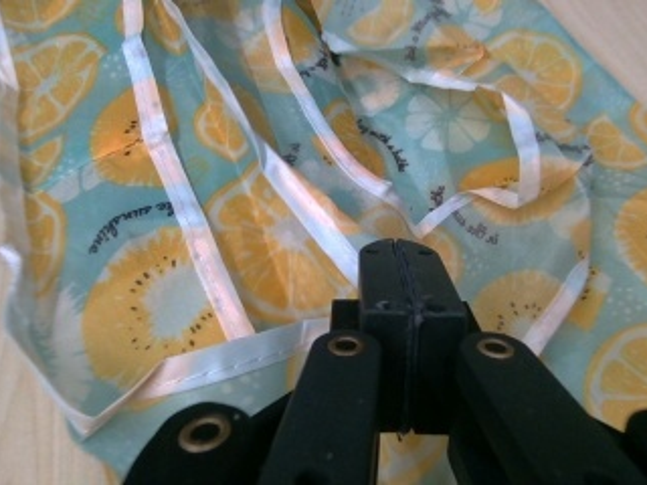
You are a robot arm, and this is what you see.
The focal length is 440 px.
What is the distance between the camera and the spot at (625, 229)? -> About 15.8 centimetres.
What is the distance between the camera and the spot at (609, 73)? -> About 19.6 centimetres.
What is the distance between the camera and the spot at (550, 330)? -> About 14.9 centimetres.
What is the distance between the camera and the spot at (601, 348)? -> About 14.8 centimetres.
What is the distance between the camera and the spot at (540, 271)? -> About 15.5 centimetres.
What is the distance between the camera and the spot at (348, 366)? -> About 6.7 centimetres.
